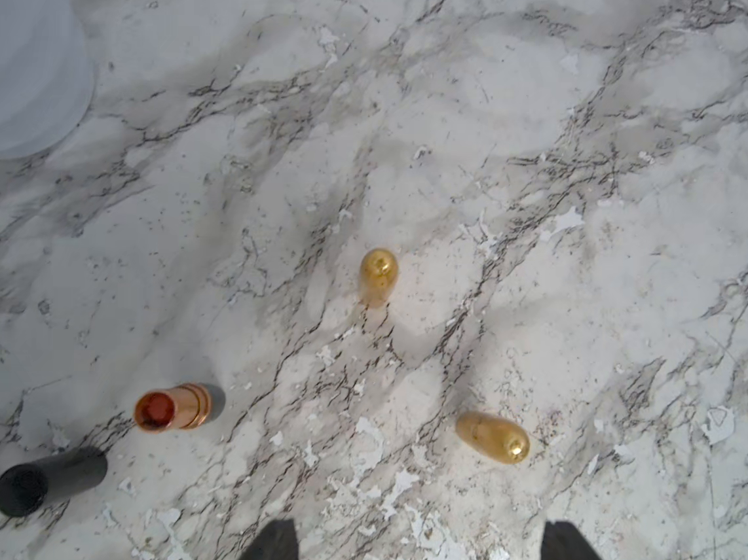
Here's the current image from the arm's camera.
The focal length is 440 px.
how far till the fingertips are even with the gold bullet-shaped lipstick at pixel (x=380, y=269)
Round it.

11 centimeters

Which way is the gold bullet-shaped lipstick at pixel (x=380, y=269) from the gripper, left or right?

left

